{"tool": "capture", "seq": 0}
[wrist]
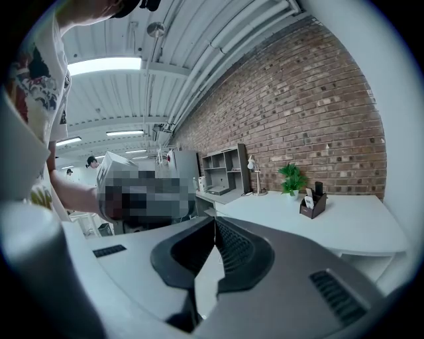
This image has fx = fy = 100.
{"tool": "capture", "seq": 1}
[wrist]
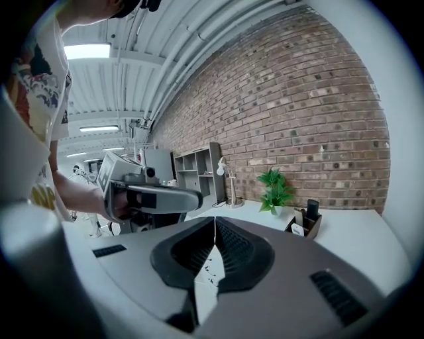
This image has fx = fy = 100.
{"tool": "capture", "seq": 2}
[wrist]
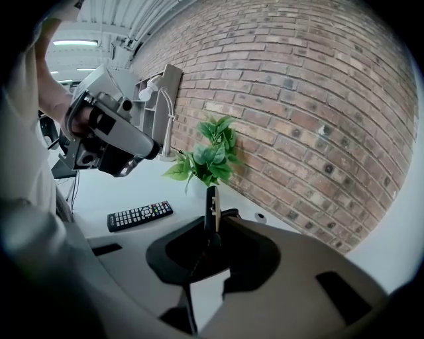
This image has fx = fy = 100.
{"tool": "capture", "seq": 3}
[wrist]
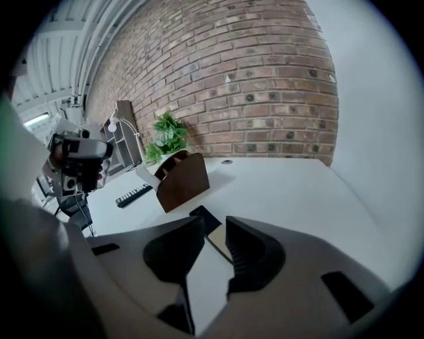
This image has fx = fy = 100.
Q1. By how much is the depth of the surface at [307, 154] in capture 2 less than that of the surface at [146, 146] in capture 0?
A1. 4.2m

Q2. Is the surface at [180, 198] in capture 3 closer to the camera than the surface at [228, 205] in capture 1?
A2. Yes

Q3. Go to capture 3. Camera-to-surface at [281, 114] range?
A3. ~0.4m

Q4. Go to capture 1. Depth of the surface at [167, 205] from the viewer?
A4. ~0.1m

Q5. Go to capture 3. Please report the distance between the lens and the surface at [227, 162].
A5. ~0.5m

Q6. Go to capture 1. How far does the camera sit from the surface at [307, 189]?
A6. ~0.5m

